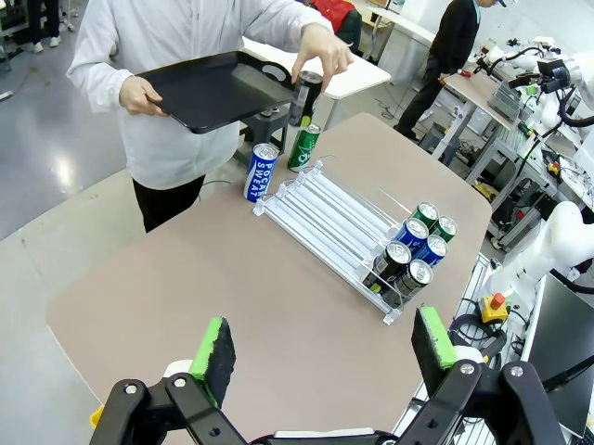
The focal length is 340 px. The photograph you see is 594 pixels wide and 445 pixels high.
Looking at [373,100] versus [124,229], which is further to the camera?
[373,100]

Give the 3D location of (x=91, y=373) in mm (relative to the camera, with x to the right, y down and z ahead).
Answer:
(-329, 235, 432)

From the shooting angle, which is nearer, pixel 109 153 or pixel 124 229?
pixel 124 229

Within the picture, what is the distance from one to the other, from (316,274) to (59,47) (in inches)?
149.50

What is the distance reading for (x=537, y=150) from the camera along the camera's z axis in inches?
82.43

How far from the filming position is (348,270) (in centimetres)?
69.6

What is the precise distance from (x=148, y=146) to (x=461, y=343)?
3.262 ft

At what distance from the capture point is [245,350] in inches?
21.21

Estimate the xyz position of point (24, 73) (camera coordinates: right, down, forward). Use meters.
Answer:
(-2.602, -1.466, 2.194)

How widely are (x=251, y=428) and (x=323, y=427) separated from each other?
12.0 centimetres

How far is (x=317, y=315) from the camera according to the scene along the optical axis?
0.619 metres

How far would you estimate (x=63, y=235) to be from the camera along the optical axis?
4.793 ft

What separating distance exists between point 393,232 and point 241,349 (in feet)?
1.533

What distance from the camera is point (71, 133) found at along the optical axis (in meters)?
1.905

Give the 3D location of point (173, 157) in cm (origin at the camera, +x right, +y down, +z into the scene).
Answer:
(-33.0, -18.6, 84.4)

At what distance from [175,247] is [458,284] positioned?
0.670 metres

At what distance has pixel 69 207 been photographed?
5.154ft

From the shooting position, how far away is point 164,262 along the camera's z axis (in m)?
0.596

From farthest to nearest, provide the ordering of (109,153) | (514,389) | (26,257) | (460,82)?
(460,82) > (109,153) > (26,257) > (514,389)

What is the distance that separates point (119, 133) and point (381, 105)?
2560mm

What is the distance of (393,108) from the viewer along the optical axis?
3356 millimetres

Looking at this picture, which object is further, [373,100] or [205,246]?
[373,100]

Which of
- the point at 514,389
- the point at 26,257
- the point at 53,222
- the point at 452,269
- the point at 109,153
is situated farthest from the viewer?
the point at 109,153
